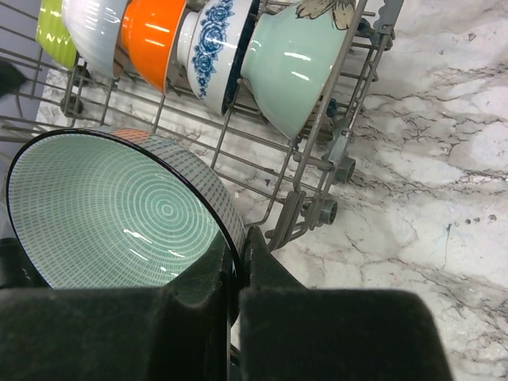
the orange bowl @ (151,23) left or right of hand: left
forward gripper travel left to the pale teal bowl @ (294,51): 0.137 m
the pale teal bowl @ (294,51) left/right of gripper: right
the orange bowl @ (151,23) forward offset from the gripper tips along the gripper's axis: 0.238 m
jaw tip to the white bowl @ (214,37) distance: 0.184 m
